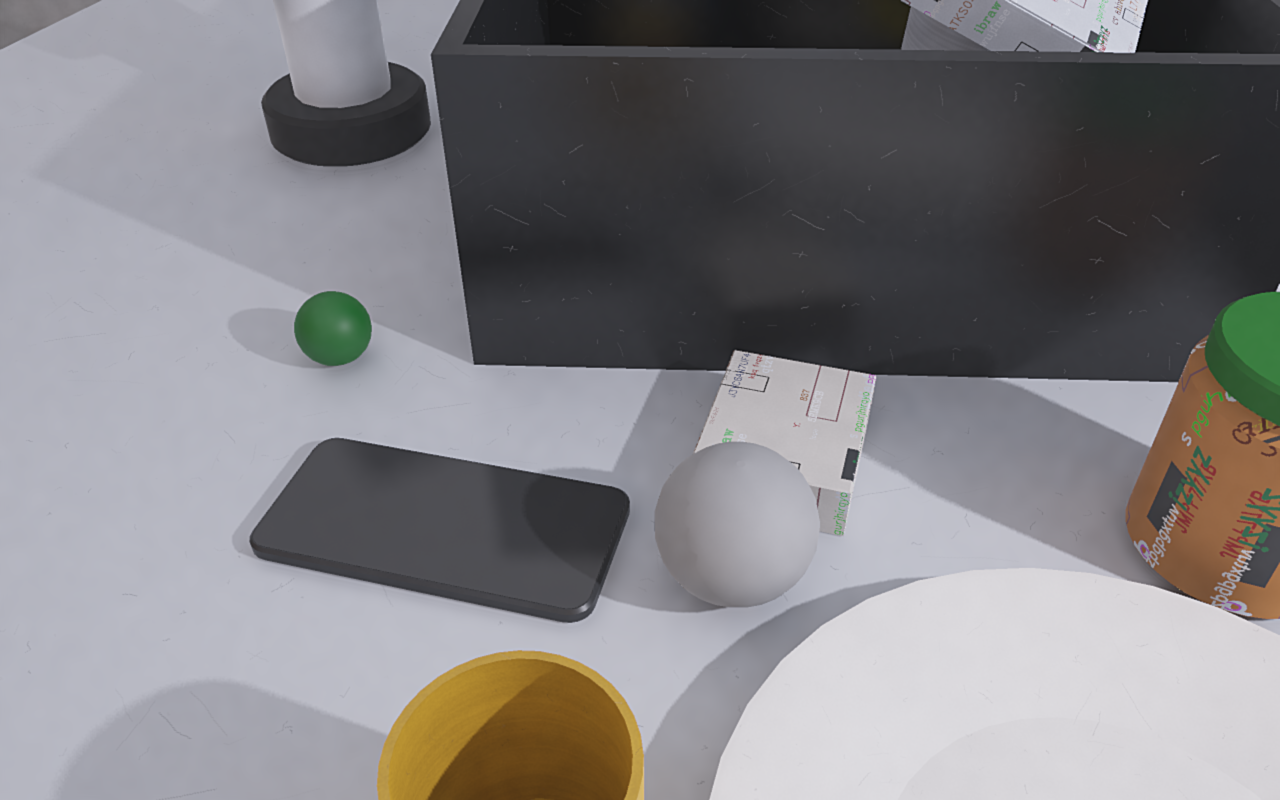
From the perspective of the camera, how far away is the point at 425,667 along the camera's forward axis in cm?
40.2

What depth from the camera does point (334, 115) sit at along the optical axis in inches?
28.10

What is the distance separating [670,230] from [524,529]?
0.523 ft

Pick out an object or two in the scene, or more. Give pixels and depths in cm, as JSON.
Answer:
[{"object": "ball", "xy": [332, 328], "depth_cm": 52.5}]

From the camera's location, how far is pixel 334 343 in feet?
1.729

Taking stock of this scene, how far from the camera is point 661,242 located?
49.7cm

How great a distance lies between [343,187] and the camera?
70.6 cm

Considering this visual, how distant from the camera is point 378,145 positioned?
2.379 ft

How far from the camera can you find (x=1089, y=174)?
46.3 cm

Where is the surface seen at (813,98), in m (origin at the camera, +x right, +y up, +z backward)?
(0.076, 0.132, -0.447)

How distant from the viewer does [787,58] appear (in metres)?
0.436

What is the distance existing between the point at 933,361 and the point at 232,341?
382mm

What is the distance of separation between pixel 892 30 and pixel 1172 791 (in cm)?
53.0

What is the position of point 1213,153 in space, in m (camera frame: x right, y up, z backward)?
(0.255, 0.109, -0.454)

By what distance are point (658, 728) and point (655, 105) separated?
26.2cm

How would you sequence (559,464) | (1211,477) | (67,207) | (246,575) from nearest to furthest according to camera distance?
(1211,477) < (246,575) < (559,464) < (67,207)

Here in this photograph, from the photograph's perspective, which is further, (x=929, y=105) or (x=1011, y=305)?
(x=1011, y=305)

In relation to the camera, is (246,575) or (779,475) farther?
(246,575)
